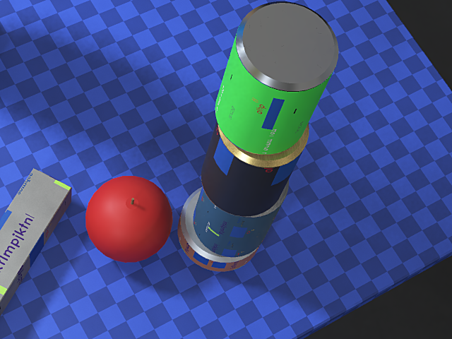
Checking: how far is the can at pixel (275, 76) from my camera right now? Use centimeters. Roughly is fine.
72 centimeters.
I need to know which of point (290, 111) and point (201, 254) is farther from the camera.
Point (201, 254).
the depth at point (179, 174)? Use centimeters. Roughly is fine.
109 centimeters.
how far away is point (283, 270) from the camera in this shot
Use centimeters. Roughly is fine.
106 centimeters.
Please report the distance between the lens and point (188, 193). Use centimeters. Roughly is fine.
108 centimeters.
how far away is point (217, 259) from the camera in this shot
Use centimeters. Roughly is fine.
102 centimeters.
